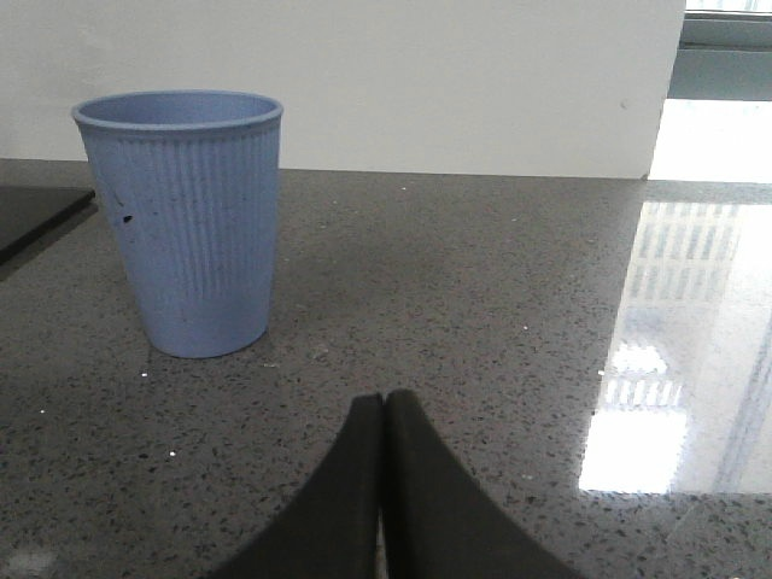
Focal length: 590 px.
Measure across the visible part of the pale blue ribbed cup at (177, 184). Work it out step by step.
Actual size ≈ 12.5 cm
Edge pixels: (177, 91), (177, 355)
Size in the image = 355 − 91 = 264 px
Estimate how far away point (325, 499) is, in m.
0.08
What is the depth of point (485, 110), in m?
0.53
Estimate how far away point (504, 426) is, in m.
0.24
